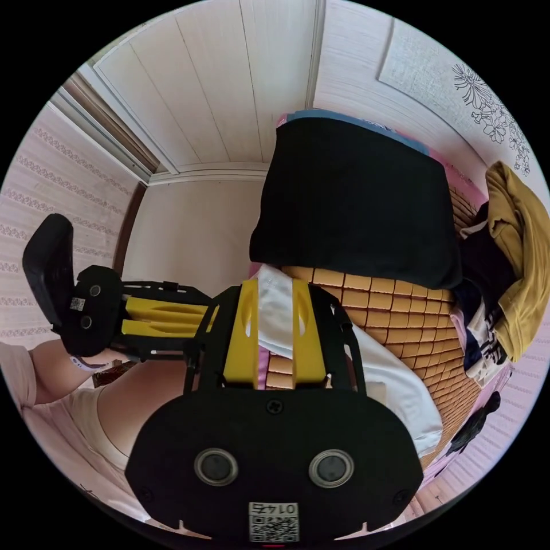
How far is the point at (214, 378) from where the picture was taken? approx. 2.2 in
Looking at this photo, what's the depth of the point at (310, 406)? approx. 1.7 in
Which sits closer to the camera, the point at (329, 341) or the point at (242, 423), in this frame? the point at (242, 423)
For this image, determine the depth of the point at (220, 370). approx. 2.4 in
